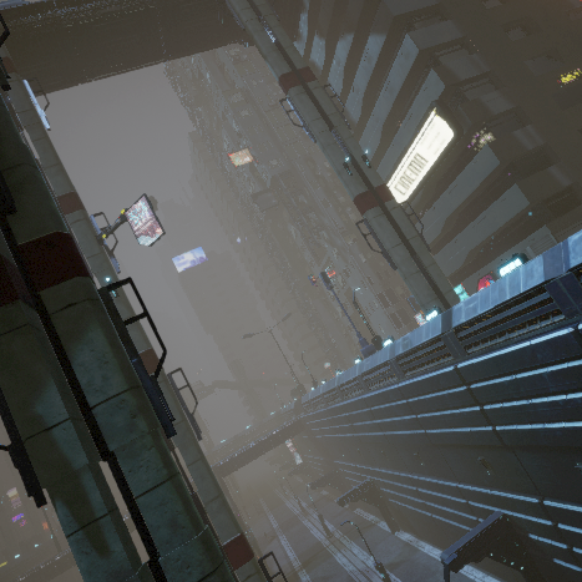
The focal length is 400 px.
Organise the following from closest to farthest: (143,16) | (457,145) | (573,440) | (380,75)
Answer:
(573,440) < (457,145) < (143,16) < (380,75)

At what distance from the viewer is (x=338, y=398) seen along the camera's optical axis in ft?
113

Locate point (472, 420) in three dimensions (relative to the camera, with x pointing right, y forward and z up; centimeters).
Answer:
(785, 1663, -563)

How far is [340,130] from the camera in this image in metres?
24.5

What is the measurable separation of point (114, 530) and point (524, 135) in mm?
29047

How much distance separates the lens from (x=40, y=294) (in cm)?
788

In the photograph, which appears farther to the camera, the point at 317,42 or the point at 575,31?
the point at 317,42

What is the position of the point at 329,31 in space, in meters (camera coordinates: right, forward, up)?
(3.18, 34.05, 20.67)

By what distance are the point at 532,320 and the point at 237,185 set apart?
6441 cm

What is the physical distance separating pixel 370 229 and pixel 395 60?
1390cm

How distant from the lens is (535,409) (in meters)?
13.1

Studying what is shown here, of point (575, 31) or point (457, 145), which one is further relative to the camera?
point (575, 31)

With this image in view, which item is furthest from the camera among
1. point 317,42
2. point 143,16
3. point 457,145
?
point 317,42

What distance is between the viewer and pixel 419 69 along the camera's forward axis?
2831cm

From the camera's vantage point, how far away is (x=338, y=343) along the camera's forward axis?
6476 cm

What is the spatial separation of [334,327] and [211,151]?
41815 millimetres

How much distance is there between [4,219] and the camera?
8.82 metres

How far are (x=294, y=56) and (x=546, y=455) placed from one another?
2527 centimetres

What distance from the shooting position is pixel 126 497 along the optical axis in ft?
23.7

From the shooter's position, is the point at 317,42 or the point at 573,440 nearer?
the point at 573,440

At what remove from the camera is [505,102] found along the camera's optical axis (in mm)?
26094

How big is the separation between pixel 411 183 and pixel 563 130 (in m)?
9.86

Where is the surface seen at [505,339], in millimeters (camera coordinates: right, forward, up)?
(7882, 14422, -1840)
